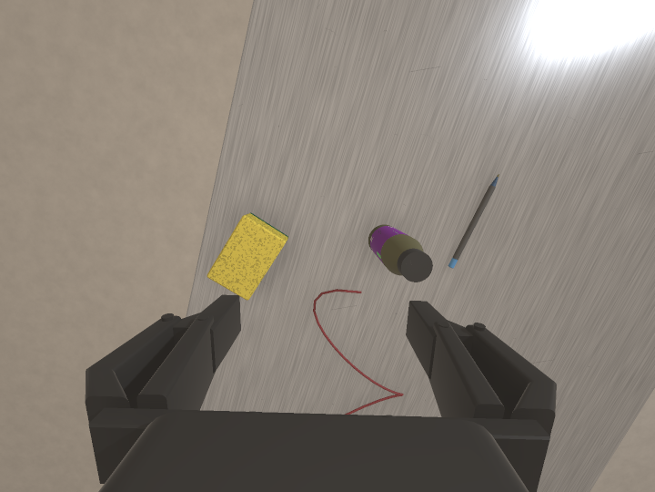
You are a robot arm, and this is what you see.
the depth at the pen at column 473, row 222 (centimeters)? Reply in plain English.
Looking through the camera, the pen at column 473, row 222 is about 37.6 cm away.

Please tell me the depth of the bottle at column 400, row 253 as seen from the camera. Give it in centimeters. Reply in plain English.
Measured from the camera, the bottle at column 400, row 253 is 26.8 cm away.

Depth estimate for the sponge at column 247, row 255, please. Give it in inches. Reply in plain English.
The estimated depth of the sponge at column 247, row 255 from the camera is 13.6 in.

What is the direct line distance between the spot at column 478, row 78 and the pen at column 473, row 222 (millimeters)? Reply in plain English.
The distance from the spot at column 478, row 78 to the pen at column 473, row 222 is 183 mm.

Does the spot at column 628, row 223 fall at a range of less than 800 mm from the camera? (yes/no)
Yes

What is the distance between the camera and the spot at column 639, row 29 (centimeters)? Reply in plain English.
The spot at column 639, row 29 is at a depth of 33.8 cm.

